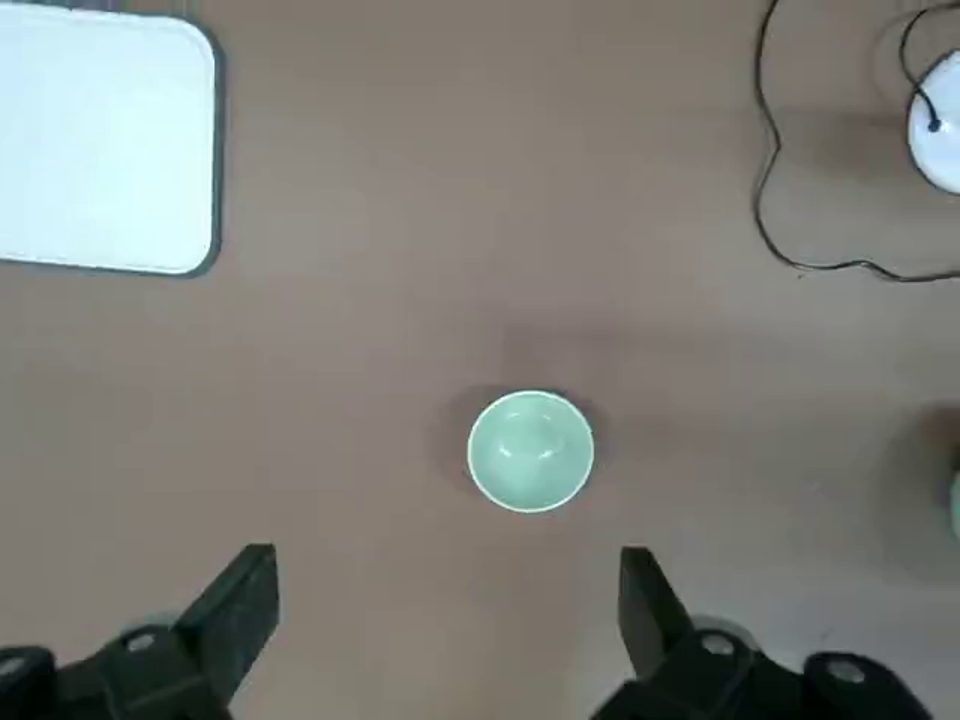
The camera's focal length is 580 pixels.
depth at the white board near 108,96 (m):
0.558
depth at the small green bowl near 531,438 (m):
0.591
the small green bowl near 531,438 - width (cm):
12.1
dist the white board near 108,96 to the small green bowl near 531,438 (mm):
531
